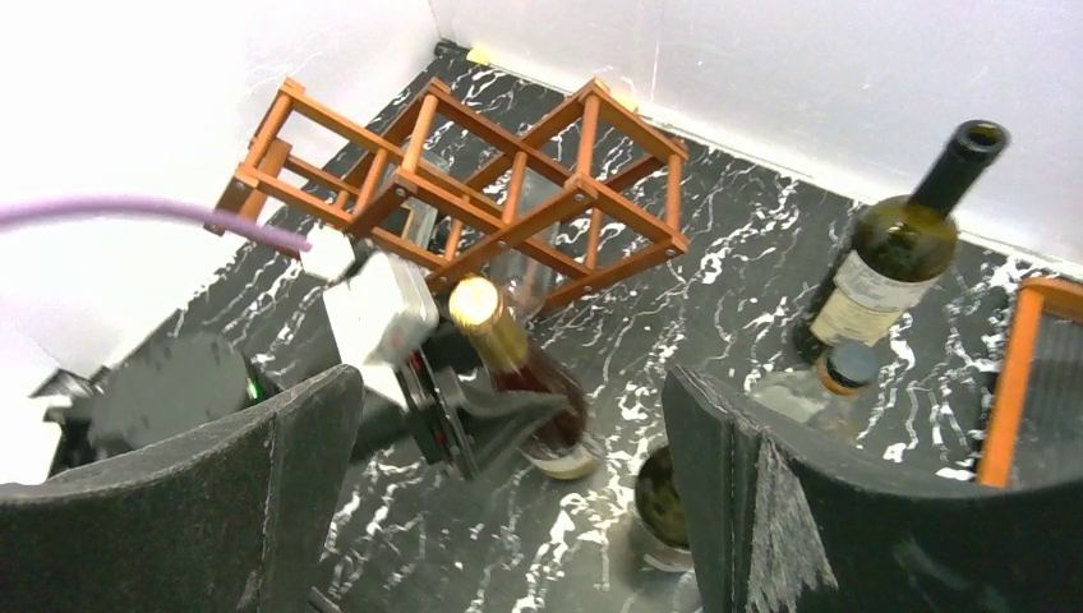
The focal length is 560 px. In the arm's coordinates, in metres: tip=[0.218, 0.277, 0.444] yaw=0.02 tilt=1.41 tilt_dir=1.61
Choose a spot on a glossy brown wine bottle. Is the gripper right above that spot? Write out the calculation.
Glossy brown wine bottle: at (897, 256)
Going straight down, the gripper lands at: (598, 565)
Error right in the image ≈ 0.254 m
Error up in the image ≈ 0.189 m
Image right, in the arm's axes = (cos(yaw), sin(yaw)) = (cos(0.02), sin(0.02)) = (1.000, 0.020)
Image up, in the arm's axes = (-sin(yaw), cos(yaw)) = (-0.020, 1.000)
Move = error right × image right + error up × image up = 0.254 × (1.000, 0.020) + 0.189 × (-0.020, 1.000) = (0.250, 0.194) m
New position = tip + move = (0.218, 0.277) + (0.250, 0.194) = (0.468, 0.471) m
Length of the move = √(0.250² + 0.194²) = 0.316 m
Lined up (within 0.02 m)? 0.316 ≥ 0.02, so no
